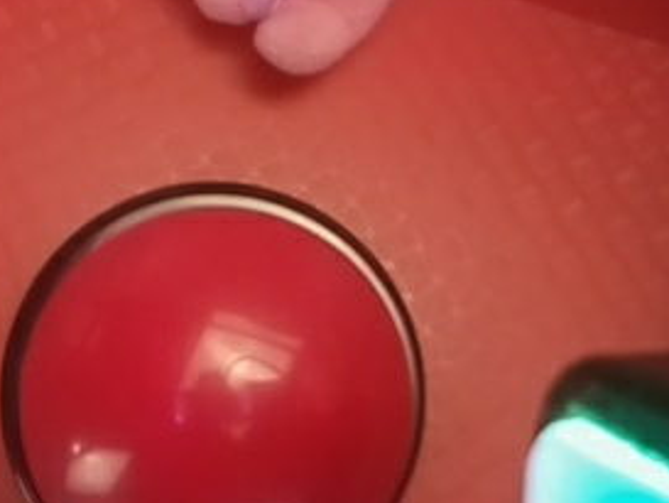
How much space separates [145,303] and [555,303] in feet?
0.312

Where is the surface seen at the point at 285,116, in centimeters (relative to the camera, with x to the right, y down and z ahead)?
(-1.1, -3.1, 18.6)

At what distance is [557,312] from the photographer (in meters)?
0.191

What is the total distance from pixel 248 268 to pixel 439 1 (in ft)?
0.291

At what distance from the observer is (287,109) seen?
186mm

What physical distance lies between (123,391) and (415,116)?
93 millimetres

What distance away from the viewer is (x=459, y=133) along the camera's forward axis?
7.57 inches

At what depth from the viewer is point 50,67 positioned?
17.8 cm

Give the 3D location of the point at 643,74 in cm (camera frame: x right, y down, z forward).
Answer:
(7.6, -4.3, 20.2)

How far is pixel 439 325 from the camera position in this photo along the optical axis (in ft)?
0.609

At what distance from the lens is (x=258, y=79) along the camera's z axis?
0.610ft

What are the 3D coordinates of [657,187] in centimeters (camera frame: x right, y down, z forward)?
(7.7, -1.5, 19.9)

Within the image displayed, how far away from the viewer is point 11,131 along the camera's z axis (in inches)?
6.90

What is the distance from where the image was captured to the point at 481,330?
7.37 inches

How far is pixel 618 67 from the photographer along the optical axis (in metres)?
0.201
